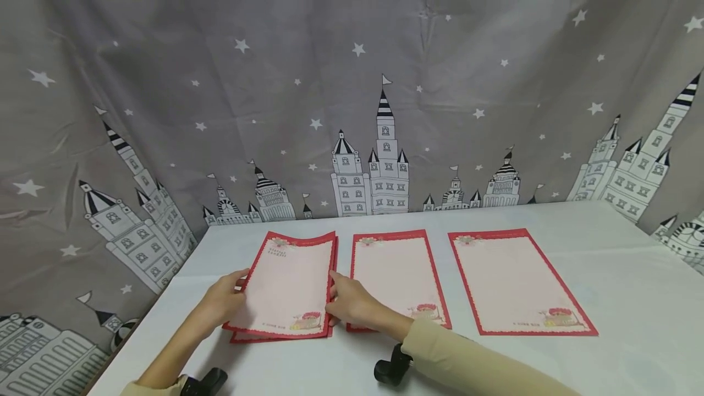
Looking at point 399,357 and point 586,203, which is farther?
point 586,203

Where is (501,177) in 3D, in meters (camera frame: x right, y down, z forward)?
(0.331, -0.054, 0.634)

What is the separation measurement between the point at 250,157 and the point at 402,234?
0.40 metres

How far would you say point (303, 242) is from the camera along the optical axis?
0.61 m

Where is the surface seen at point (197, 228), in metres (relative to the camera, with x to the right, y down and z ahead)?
(-0.431, 0.088, 0.691)

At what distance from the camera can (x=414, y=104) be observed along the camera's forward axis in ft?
1.74

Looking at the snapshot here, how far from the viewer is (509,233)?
582 mm

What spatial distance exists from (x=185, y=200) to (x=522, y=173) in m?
0.81

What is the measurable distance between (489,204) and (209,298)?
0.63 metres

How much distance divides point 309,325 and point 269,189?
14.32 inches

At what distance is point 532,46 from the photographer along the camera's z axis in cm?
44.6

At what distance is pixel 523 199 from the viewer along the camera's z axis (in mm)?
662

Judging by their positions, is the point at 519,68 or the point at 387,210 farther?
the point at 387,210

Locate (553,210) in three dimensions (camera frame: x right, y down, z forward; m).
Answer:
(0.454, 0.033, 0.635)

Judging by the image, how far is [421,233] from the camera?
2.026ft

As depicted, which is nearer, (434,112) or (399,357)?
(399,357)

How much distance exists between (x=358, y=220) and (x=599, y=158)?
0.58m

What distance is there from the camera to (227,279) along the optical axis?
421mm

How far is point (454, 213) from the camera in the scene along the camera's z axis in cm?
67.2

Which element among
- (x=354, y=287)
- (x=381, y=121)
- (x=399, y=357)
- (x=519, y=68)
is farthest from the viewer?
(x=381, y=121)

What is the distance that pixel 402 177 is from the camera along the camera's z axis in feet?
2.08

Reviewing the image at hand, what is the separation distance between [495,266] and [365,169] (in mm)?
354

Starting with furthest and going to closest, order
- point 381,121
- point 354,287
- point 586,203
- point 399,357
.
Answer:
point 586,203, point 381,121, point 354,287, point 399,357
